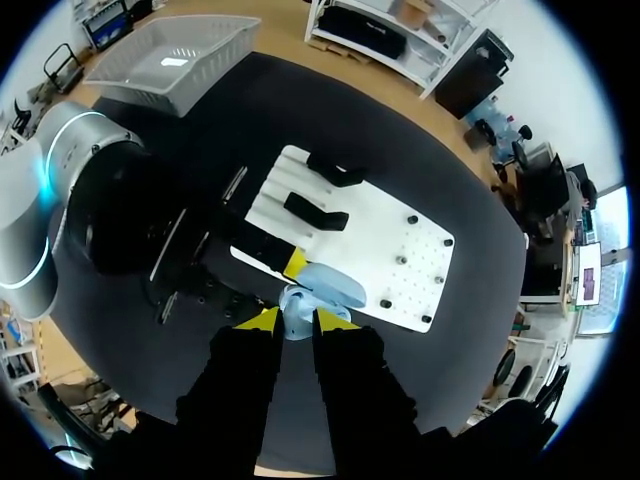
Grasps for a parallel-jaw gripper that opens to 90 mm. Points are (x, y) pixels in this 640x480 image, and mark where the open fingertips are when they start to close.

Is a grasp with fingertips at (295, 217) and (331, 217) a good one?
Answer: No

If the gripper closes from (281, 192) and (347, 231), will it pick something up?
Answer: Yes

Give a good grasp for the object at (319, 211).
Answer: [[304, 233], [319, 200]]

